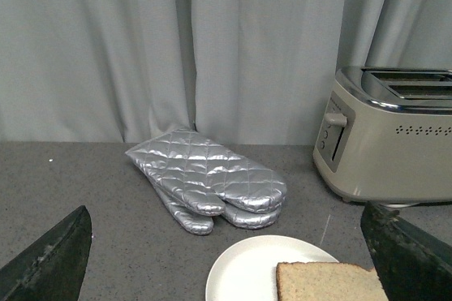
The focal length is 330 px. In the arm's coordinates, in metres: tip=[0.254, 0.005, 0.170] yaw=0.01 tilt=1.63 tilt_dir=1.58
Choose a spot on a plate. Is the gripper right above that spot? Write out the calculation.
Plate: at (245, 291)
Spot straight below the gripper: below the picture
Gap right in the picture ≈ 0.065 m
Gap up in the picture ≈ 0.197 m
Picture right, in the arm's axes = (cos(yaw), sin(yaw)) = (cos(0.01), sin(0.01)) = (1.000, 0.010)
Picture up, in the arm's axes = (-sin(yaw), cos(yaw)) = (-0.010, 1.000)
Move = gap right · picture right + gap up · picture up = 0.065 · (1.000, 0.010) + 0.197 · (-0.010, 1.000) = (0.063, 0.198) m
Target = tip + move = (0.254, 0.005) + (0.063, 0.198) = (0.317, 0.203) m
Distance to move = √(0.063² + 0.198²) = 0.208 m
Lined up (within 0.02 m)? 0.208 ≥ 0.02, so no
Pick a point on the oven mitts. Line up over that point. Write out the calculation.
Oven mitts: at (208, 178)
Spot straight below the gripper: below the picture
Gap right in the picture ≈ 0.027 m
Gap up in the picture ≈ 0.386 m
Picture right, in the arm's axes = (cos(yaw), sin(yaw)) = (cos(0.01), sin(0.01)) = (1.000, 0.010)
Picture up, in the arm's axes = (-sin(yaw), cos(yaw)) = (-0.010, 1.000)
Move = gap right · picture right + gap up · picture up = 0.027 · (1.000, 0.010) + 0.386 · (-0.010, 1.000) = (0.023, 0.386) m
Target = tip + move = (0.254, 0.005) + (0.023, 0.386) = (0.277, 0.391) m
Distance to move = √(0.023² + 0.386²) = 0.387 m
Lined up to begin with (within 0.02 m)? 0.387 ≥ 0.02, so no
